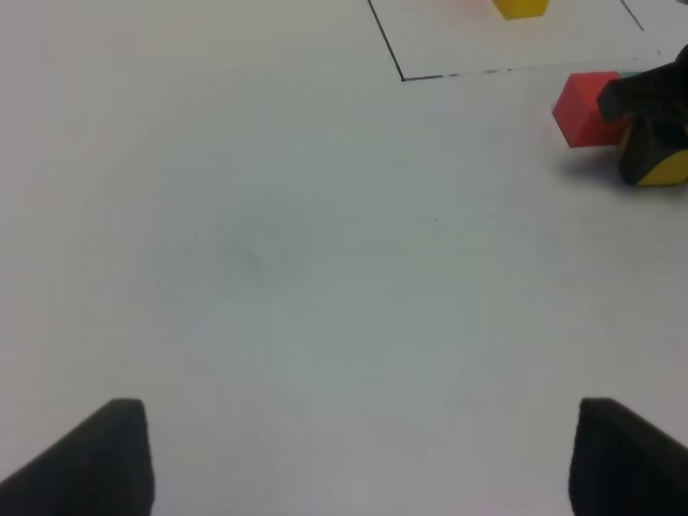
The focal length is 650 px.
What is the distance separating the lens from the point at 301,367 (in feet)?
1.20

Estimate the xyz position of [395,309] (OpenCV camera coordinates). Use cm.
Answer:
(3.1, 3.3, 39.1)

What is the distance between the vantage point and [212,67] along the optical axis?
0.50 meters

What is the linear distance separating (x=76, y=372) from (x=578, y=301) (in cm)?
29.3

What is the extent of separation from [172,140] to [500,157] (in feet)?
0.76

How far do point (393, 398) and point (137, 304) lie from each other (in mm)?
157

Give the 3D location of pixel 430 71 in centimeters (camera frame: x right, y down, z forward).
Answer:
(6.9, -14.4, 51.7)

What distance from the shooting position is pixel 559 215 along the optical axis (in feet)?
1.45

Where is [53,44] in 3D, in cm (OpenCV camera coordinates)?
(-22.1, -16.0, 50.3)

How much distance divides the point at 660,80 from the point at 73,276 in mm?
368

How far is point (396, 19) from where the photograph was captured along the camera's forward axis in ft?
1.81

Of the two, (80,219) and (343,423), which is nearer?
(343,423)

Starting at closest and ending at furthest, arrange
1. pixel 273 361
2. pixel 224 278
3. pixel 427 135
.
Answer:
pixel 273 361 → pixel 224 278 → pixel 427 135

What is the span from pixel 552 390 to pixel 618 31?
351 mm

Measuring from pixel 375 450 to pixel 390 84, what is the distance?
11.27 inches

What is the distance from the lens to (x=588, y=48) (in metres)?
0.55

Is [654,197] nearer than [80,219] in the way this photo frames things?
No

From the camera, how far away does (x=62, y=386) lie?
349 millimetres

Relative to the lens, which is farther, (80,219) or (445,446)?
(80,219)

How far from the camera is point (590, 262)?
421 millimetres

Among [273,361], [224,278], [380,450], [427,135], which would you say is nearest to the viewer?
[380,450]

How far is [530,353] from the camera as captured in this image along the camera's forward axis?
0.38m

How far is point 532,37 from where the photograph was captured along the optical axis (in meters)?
0.55
